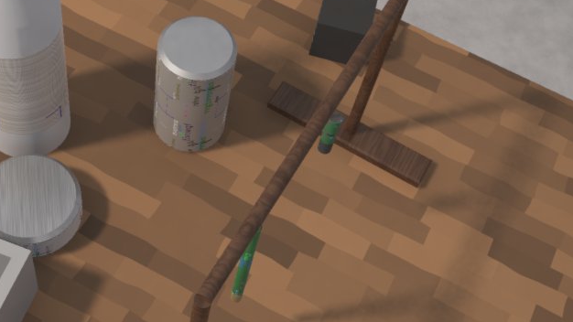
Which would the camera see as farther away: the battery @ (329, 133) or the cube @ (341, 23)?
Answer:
cube
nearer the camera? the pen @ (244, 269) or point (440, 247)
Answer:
pen @ (244, 269)
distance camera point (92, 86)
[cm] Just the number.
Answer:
88.2
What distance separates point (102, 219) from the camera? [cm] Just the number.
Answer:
81.6
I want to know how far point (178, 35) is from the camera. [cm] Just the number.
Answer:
77.5
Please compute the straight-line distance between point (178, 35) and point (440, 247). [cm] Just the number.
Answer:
30.0
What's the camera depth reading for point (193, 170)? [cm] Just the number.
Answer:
85.3
